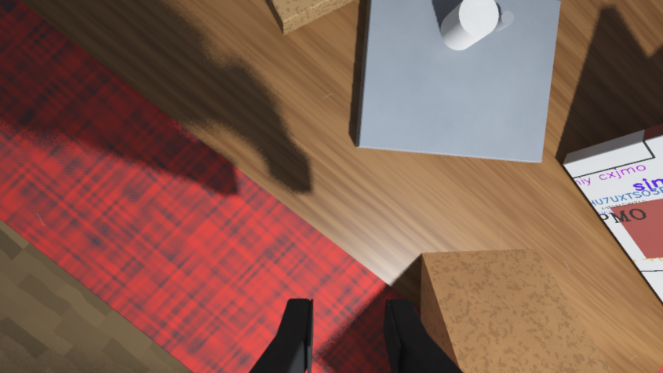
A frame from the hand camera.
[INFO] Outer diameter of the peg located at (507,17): 0.008 m
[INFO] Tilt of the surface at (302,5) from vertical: 90 deg
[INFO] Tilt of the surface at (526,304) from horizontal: 48 deg
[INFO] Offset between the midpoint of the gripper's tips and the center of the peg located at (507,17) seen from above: 0.180 m
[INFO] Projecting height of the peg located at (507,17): 0.010 m
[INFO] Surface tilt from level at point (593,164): 61 deg
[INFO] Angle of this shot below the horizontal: 82 deg
